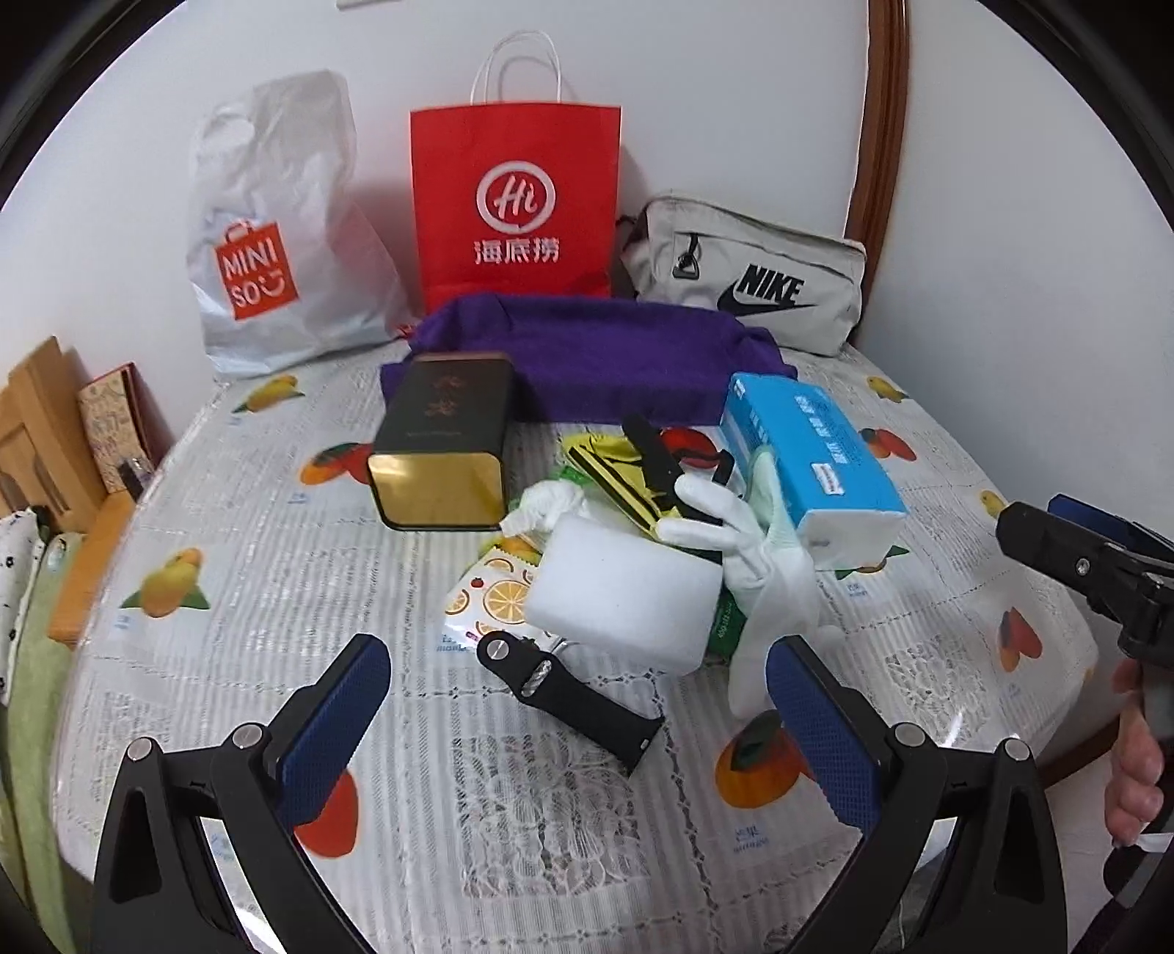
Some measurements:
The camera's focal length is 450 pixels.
- Scanning the photo from its left edge to its right, does the centre come after or before the blue tissue pack?
- before
- Which side of the white sponge block at 633,597, left or right from the camera's view, is farther from the blue tissue pack for a hand to reach in?
- left
- Which would be less likely to stick out past the edges of a small coaster if placed on it, the white bag at 792,282 or the white sponge block at 633,597?
- the white sponge block
- True or false: the white sponge block at 633,597 is not smaller than the white bag at 792,282 in real life?
- false
